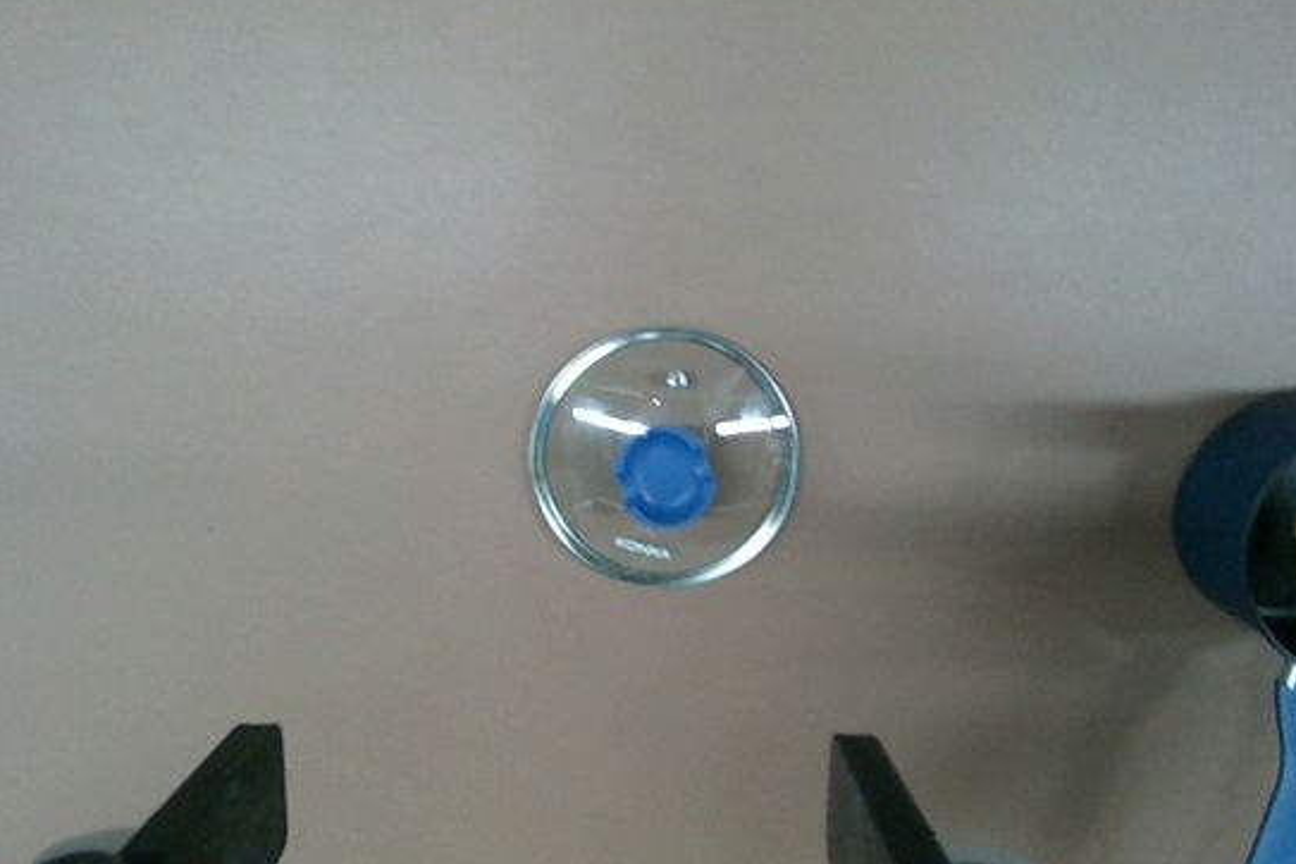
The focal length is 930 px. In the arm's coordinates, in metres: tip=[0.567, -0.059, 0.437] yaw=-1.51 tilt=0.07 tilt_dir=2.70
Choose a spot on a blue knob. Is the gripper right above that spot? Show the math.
Blue knob: pixel (664, 473)
Going straight down, the gripper lands at: (621, 434)
Offset right in the picture ≈ 0.026 m
Offset up in the picture ≈ -0.016 m
Picture right, in the arm's axes = (cos(yaw), sin(yaw)) = (cos(-1.51), sin(-1.51)) = (0.061, -0.998)
Picture up, in the arm's axes = (-sin(yaw), cos(yaw)) = (0.998, 0.061)
Move = offset right · picture right + offset up · picture up = 0.026 · (0.061, -0.998) + (-0.016) · (0.998, 0.061) = (-0.014, -0.027) m
New position = tip + move = (0.567, -0.059) + (-0.014, -0.027) = (0.553, -0.086) m
Length of the move = √((-0.014)² + (-0.027)²) = 0.030 m
Lined up (within 0.02 m)? 0.030 ≥ 0.02, so no
